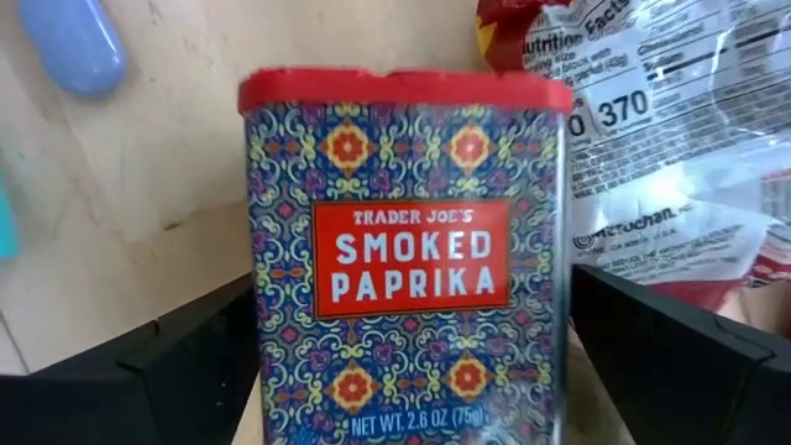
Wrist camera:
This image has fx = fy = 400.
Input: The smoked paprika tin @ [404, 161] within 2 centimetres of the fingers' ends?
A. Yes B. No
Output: B. No
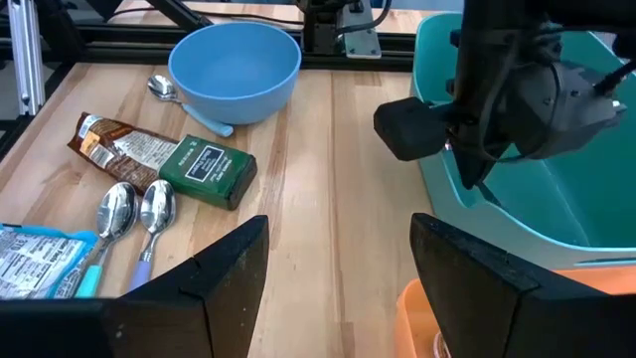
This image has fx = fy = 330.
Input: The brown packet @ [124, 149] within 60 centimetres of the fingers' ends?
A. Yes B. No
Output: A. Yes
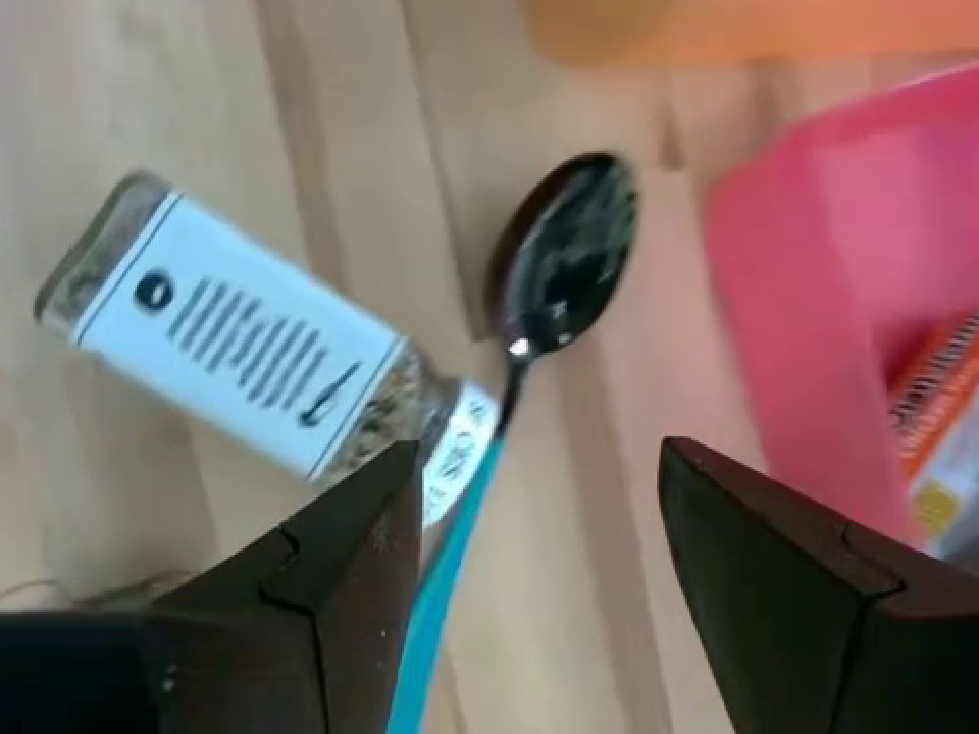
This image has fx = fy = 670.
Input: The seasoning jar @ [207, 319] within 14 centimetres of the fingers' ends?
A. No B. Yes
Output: B. Yes
